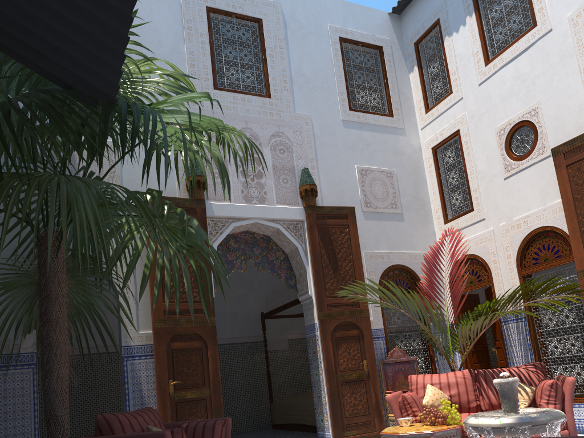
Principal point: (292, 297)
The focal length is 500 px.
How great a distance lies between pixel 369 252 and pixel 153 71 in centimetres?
298

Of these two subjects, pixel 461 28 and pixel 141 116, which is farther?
pixel 461 28

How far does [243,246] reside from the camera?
5215mm

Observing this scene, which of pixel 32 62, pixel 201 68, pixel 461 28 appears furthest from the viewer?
pixel 461 28

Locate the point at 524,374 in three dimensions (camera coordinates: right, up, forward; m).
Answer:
(1.86, -0.62, 3.99)

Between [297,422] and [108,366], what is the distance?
105 inches

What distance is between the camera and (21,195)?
416 cm

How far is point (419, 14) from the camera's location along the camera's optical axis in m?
6.18

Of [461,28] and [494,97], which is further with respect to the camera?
[461,28]

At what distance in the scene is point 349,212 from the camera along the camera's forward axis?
5.40 meters

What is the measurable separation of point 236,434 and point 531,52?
227 inches

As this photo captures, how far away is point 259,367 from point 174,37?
4593 mm

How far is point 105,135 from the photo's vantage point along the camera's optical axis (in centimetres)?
228

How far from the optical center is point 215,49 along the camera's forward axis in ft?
22.2

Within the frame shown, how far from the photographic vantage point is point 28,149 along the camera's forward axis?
11.0 ft

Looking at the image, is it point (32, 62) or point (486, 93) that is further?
point (486, 93)

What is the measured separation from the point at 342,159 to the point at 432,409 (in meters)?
3.18

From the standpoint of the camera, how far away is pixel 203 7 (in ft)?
17.3

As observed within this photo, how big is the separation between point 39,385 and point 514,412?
599 cm

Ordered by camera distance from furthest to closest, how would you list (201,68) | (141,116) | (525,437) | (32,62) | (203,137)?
1. (201,68)
2. (203,137)
3. (141,116)
4. (32,62)
5. (525,437)

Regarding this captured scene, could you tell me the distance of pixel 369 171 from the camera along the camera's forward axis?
5.78 m

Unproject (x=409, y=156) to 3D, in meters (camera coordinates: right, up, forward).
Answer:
(1.43, 1.73, 6.10)

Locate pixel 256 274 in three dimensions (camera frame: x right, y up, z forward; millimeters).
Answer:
(-560, 382, 7979)
